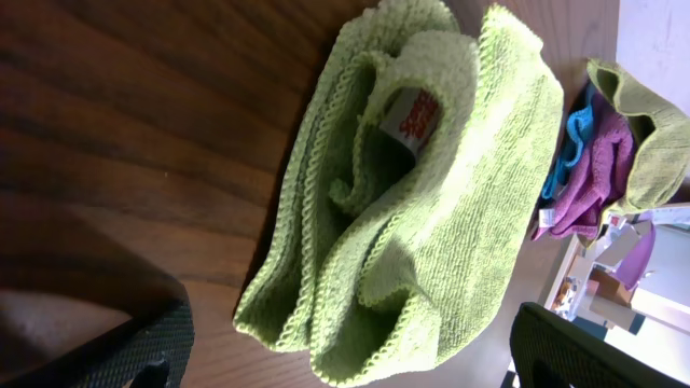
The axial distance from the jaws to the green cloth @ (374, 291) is 0.015 m.
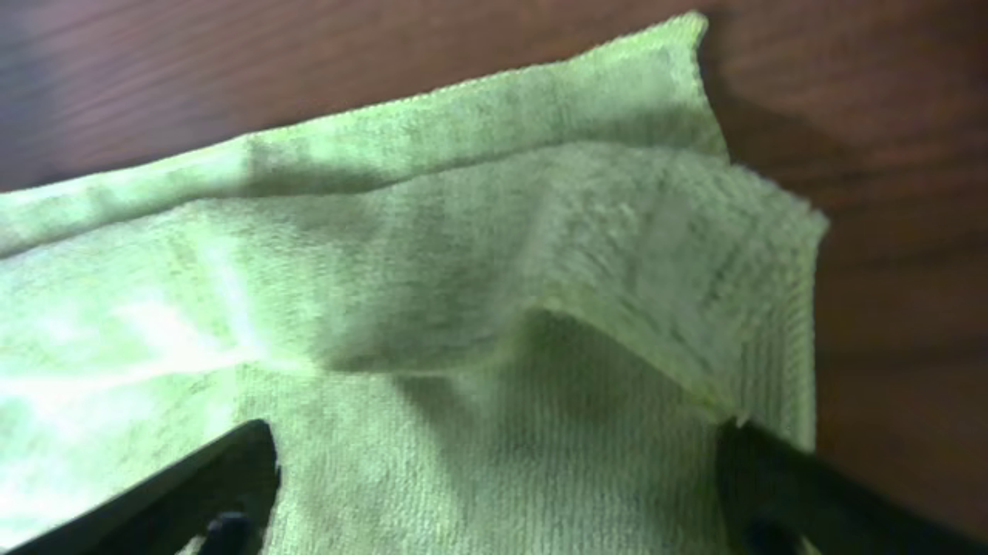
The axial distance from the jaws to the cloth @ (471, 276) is 0.031 m.
